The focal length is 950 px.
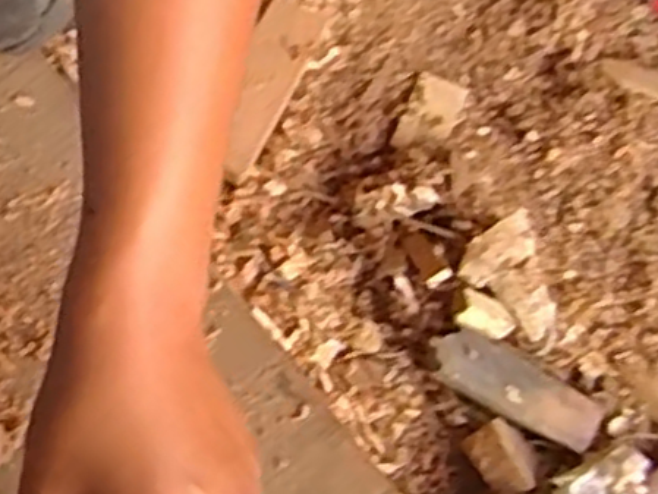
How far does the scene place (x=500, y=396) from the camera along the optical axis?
476mm

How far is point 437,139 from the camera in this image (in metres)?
0.541

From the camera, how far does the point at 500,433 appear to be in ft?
1.573

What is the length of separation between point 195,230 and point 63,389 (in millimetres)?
71

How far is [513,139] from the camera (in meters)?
0.550

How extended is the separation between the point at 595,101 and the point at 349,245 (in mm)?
162

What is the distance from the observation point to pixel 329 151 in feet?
1.755

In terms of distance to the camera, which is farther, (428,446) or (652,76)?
(652,76)

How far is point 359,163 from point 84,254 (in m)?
0.244

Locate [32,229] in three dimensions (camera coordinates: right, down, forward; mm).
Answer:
(-146, -9, 457)

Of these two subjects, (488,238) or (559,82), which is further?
(559,82)

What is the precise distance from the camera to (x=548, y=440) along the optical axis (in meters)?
0.487

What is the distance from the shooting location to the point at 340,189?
523mm

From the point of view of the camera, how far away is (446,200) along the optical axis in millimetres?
516

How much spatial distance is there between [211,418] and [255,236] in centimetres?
16.9

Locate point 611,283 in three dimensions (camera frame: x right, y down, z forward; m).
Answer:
(0.149, 0.021, 0.526)

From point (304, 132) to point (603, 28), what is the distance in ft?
0.598

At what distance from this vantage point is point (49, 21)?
17.86 inches

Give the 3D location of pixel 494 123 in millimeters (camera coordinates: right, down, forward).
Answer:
(91, -67, 554)

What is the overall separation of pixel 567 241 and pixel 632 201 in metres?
0.044
